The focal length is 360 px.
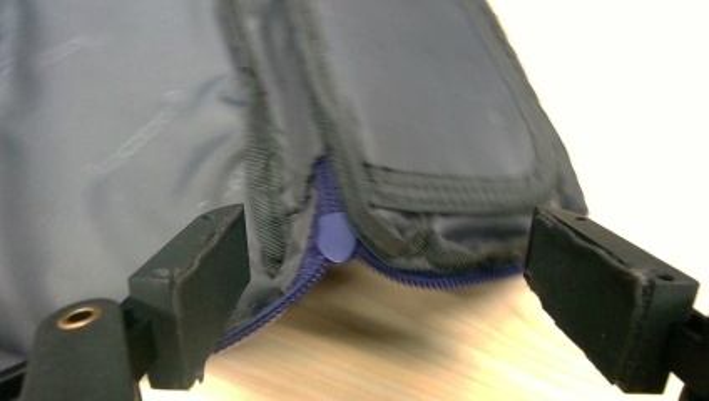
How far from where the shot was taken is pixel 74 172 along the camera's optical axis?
126 mm

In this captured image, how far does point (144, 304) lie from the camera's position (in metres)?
0.063

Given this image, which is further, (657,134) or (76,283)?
(657,134)

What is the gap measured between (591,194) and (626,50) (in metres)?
0.093

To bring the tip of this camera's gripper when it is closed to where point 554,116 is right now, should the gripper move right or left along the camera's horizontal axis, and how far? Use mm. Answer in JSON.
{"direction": "right", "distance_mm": 84}

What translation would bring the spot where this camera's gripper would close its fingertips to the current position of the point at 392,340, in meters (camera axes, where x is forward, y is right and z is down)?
(0.012, 0.004, 0.042)

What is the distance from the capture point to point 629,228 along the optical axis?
0.488 feet

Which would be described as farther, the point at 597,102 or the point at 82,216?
the point at 597,102

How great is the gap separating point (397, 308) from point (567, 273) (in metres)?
0.064

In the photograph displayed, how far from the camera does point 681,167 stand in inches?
6.42

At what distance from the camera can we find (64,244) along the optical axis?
4.43 inches

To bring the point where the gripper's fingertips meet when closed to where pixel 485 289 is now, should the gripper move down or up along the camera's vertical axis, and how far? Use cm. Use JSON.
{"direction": "down", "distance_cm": 2.7}

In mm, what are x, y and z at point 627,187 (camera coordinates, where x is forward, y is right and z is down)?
(156, 119, -5)

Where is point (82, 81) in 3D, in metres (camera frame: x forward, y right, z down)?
(0.149, -0.112, -0.049)

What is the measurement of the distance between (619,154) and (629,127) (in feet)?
0.058

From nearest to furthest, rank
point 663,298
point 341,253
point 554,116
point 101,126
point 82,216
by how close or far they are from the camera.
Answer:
1. point 663,298
2. point 341,253
3. point 82,216
4. point 101,126
5. point 554,116

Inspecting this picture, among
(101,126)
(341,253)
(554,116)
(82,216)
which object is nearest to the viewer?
(341,253)

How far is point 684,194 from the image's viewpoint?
0.518 ft

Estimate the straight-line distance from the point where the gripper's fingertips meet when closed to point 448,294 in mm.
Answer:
43

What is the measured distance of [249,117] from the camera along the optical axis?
0.449 ft

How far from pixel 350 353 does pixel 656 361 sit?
83 millimetres

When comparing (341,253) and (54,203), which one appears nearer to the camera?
(341,253)

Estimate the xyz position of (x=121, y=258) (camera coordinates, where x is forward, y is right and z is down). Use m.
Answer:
(0.113, -0.073, 0.018)

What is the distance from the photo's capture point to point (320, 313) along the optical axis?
0.413 feet

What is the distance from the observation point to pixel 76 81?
148mm

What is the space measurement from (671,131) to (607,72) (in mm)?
40
